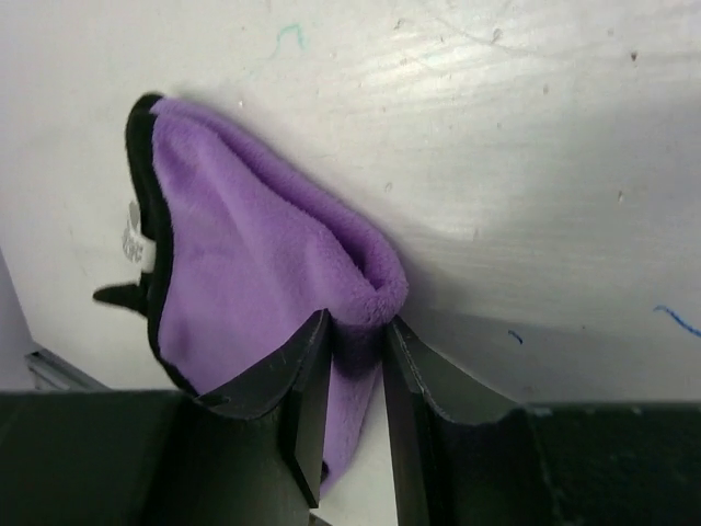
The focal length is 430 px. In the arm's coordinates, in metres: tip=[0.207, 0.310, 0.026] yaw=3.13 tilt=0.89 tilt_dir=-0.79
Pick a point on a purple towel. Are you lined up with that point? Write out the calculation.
Purple towel: at (253, 275)
Where the gripper would land if lowered straight down: (355, 321)
Offset right in the image ≈ -0.058 m
Offset up in the image ≈ 0.004 m
Image right, in the arm's axes = (cos(yaw), sin(yaw)) = (cos(3.13), sin(3.13)) = (-1.000, 0.012)
Image up, in the arm's axes = (-sin(yaw), cos(yaw)) = (-0.012, -1.000)
Move = offset right · image right + offset up · image up = -0.058 · (-1.000, 0.012) + 0.004 · (-0.012, -1.000) = (0.058, -0.005) m
Goal = tip + move = (0.207, 0.310) + (0.058, -0.005) = (0.265, 0.305) m
Distance to move = √(0.058² + (-0.005)²) = 0.058 m
Lined up (within 0.02 m)? 0.058 ≥ 0.02, so no
